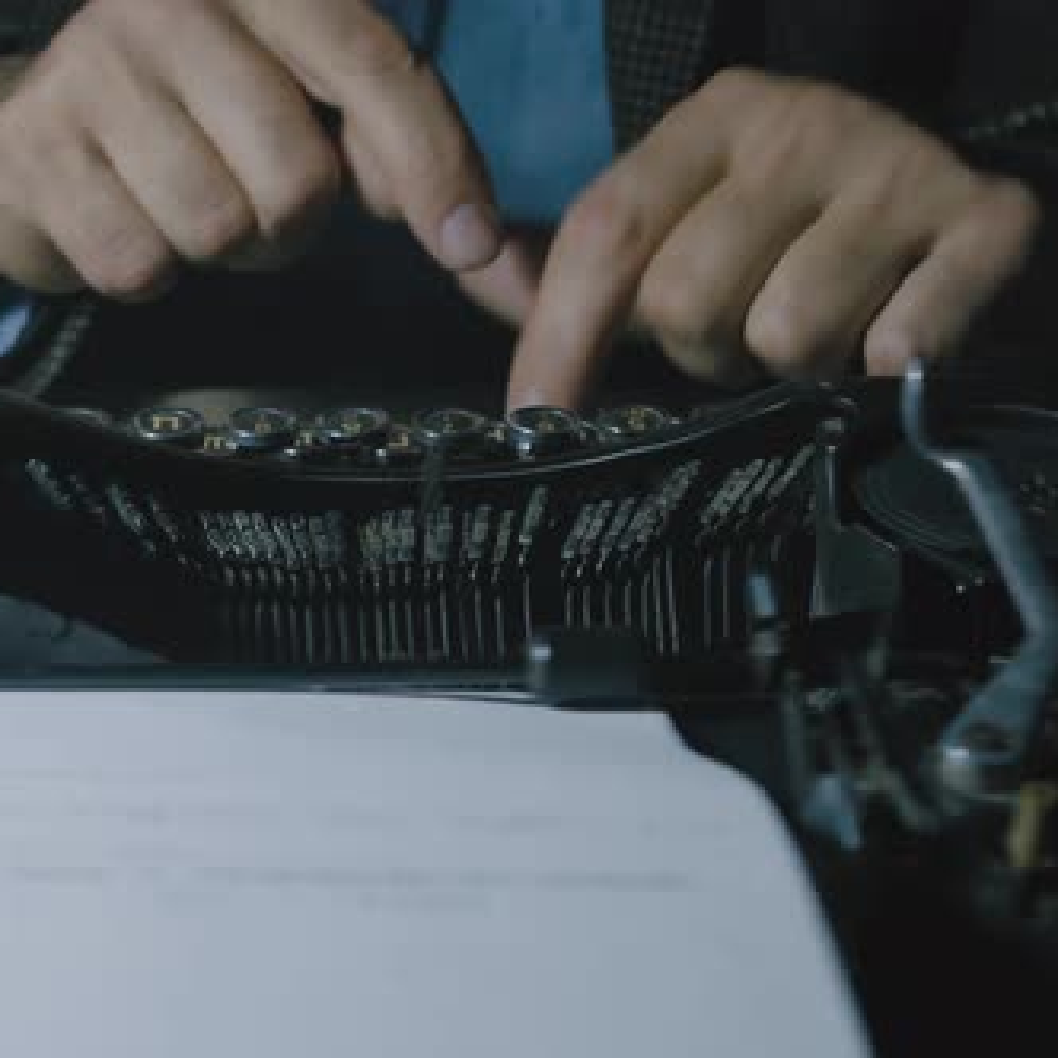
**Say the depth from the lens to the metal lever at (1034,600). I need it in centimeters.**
44.0cm

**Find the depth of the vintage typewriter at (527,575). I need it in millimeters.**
539mm

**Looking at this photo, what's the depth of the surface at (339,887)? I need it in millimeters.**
422mm

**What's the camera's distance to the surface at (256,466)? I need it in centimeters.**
53.5cm

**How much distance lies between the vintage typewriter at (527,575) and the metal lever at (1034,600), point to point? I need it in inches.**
4.9in

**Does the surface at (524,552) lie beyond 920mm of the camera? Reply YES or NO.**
NO

